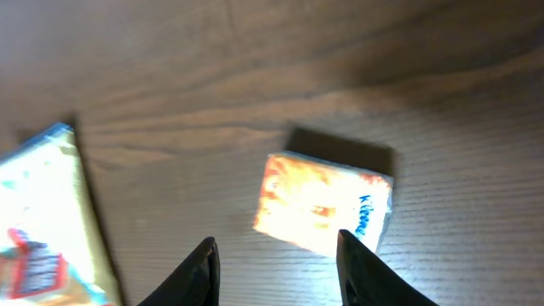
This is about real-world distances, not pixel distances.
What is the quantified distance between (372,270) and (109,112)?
0.901 feet

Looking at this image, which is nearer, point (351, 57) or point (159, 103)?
point (351, 57)

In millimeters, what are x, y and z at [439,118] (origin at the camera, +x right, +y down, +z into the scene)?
(94, -19, 161)

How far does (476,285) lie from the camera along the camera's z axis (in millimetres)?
161

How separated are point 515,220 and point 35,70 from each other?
440mm

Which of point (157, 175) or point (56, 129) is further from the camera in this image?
point (56, 129)

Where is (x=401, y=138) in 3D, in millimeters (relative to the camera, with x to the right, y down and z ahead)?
(76, -8, 169)

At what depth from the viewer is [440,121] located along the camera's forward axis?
0.527 feet

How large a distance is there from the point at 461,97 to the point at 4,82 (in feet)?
1.523

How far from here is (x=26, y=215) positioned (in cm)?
27.2

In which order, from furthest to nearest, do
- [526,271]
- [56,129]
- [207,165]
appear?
1. [56,129]
2. [207,165]
3. [526,271]

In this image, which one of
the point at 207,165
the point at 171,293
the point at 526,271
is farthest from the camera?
the point at 207,165

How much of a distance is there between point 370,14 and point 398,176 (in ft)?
0.319

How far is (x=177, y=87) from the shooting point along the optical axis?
9.17 inches

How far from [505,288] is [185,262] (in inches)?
6.92

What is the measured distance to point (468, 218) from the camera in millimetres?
160

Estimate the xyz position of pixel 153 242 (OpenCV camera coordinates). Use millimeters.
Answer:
(-107, 81, 258)

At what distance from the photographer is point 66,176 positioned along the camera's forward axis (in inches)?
10.83

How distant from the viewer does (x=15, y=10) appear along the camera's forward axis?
0.317m

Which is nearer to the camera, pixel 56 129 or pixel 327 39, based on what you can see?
pixel 327 39

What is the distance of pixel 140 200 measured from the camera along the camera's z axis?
26.0cm

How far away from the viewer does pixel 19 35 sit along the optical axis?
317 millimetres

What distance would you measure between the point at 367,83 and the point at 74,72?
281 millimetres
